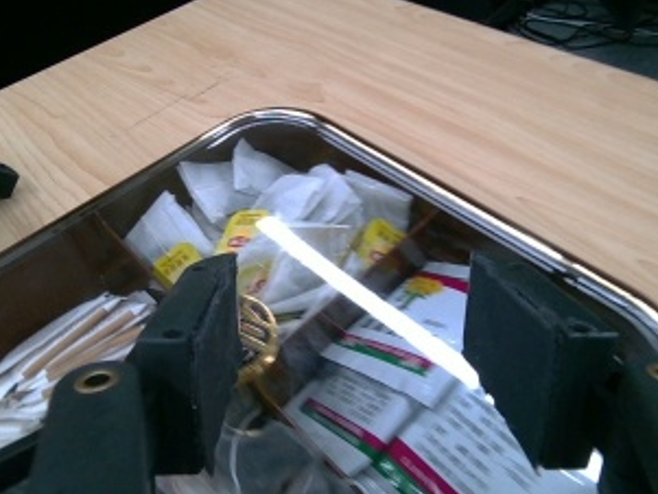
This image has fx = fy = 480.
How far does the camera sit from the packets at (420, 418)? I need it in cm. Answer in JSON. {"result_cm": 17.0}
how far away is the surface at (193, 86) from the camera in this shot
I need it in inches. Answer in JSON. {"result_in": 16.3}
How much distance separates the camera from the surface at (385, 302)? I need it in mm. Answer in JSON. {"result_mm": 229}
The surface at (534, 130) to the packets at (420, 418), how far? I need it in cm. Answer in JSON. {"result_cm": 26.1}
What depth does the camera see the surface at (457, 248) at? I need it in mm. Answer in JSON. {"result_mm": 238}
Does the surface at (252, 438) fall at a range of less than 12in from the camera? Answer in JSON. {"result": true}
